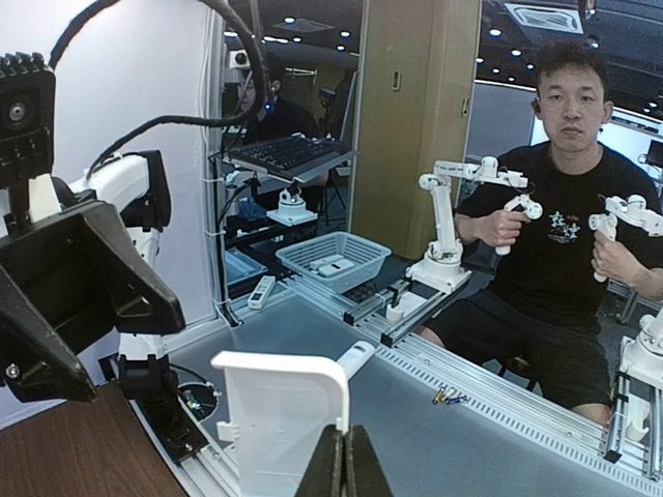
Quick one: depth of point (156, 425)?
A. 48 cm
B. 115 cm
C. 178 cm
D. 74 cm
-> A.
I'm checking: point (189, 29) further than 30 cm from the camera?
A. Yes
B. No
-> A.
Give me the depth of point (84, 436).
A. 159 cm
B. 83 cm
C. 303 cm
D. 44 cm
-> D.
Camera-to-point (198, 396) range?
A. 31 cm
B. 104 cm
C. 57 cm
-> C.
